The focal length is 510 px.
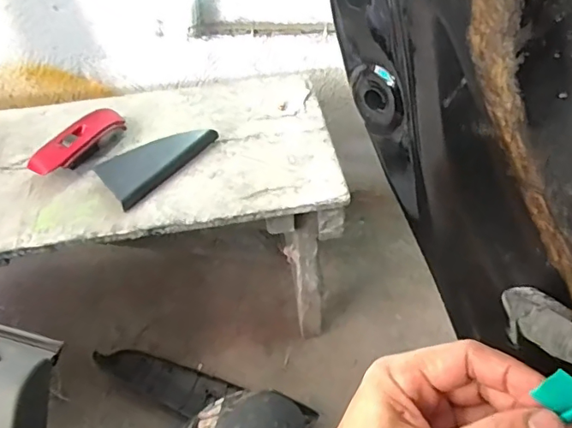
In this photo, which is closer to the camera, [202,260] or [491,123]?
[491,123]

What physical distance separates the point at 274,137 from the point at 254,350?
438 mm

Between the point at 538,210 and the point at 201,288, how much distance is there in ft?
3.005

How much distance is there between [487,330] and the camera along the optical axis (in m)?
0.294

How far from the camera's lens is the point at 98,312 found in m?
1.060

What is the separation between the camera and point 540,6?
180 millimetres

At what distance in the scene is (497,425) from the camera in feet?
0.732

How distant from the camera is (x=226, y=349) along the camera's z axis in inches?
39.50

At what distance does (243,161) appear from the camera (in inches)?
30.41

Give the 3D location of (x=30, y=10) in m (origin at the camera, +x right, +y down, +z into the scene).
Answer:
(-0.440, -0.350, 0.880)

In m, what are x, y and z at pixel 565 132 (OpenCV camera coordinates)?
(0.113, -0.033, 0.206)

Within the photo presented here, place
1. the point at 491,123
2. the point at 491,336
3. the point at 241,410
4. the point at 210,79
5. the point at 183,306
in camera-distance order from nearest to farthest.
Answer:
the point at 491,123 → the point at 491,336 → the point at 241,410 → the point at 210,79 → the point at 183,306

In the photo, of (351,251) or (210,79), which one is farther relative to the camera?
(351,251)

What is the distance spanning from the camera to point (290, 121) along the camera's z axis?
810 millimetres

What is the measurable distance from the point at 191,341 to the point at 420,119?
34.29 inches

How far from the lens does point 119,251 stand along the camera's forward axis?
1.122m

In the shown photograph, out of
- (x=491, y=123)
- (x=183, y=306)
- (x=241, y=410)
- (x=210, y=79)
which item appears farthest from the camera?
(x=183, y=306)

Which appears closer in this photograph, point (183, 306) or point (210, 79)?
point (210, 79)

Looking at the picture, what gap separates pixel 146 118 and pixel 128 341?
460 mm

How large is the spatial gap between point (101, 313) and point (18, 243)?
1.354ft

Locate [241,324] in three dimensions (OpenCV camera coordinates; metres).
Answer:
(-0.089, 0.223, 1.028)

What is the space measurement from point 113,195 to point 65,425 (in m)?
0.475

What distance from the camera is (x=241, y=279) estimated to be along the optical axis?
1.068 meters
